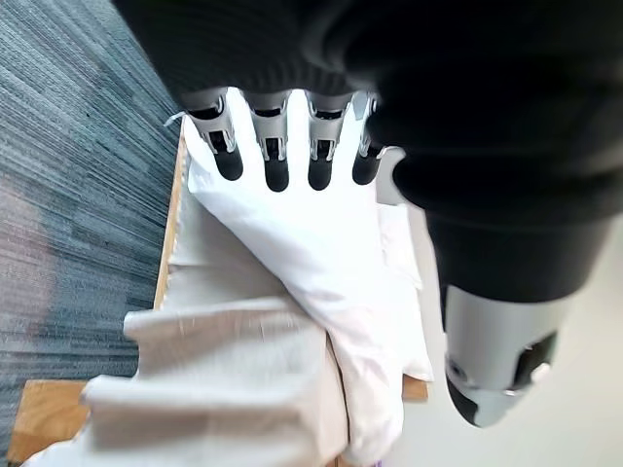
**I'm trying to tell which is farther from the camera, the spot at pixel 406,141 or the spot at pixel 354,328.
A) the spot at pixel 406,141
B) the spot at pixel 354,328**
B) the spot at pixel 354,328

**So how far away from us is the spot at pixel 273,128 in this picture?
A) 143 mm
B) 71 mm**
A) 143 mm

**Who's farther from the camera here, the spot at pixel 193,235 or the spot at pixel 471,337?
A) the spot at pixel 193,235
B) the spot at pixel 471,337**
A) the spot at pixel 193,235

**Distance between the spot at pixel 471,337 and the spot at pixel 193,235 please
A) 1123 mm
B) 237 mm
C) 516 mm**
C) 516 mm

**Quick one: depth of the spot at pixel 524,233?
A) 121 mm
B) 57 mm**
B) 57 mm

